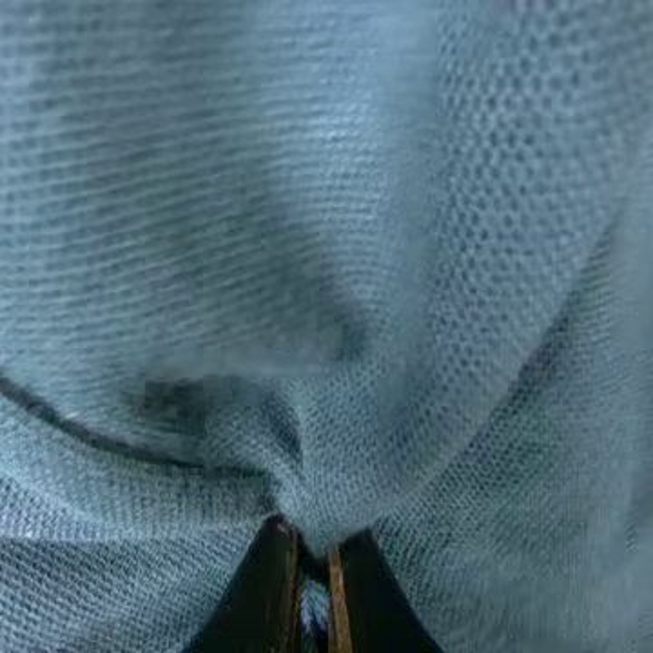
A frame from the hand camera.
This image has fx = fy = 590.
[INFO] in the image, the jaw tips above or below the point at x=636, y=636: above
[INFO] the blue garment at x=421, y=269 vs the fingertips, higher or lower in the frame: higher
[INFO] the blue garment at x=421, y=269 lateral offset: right: 0.014 m
